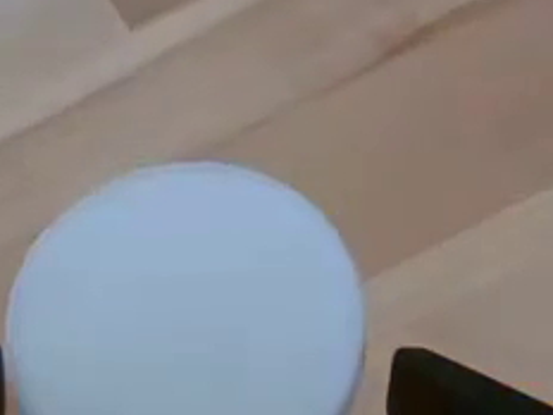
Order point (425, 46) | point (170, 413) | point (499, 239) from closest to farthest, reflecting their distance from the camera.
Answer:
point (170, 413), point (499, 239), point (425, 46)

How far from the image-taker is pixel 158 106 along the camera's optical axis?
19.1cm

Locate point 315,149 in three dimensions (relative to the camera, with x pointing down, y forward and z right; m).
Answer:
(-0.013, 0.183, 0.008)

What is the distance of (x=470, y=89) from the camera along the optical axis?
0.189 m

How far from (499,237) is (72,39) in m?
0.116

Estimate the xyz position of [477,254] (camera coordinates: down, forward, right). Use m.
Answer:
(0.010, 0.168, 0.039)

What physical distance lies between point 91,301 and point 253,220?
2.3cm

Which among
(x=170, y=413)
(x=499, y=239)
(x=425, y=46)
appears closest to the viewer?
(x=170, y=413)

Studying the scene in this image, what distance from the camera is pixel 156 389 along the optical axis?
8.8 cm

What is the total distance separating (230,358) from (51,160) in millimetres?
110

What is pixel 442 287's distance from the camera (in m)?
0.164

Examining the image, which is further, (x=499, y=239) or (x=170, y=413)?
(x=499, y=239)

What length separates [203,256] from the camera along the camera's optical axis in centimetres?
9.6

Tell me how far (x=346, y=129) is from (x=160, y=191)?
3.58 inches

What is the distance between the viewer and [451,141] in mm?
182

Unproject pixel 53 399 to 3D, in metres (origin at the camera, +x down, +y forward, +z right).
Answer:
(0.023, 0.087, -0.026)

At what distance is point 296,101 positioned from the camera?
0.622 ft

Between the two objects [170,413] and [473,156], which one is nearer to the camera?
[170,413]

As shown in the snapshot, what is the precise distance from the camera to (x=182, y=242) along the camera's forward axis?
0.097m

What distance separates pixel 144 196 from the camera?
3.94 inches

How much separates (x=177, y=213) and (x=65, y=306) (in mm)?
19

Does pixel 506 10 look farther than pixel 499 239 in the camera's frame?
Yes

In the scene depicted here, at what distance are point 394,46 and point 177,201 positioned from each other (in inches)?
4.38
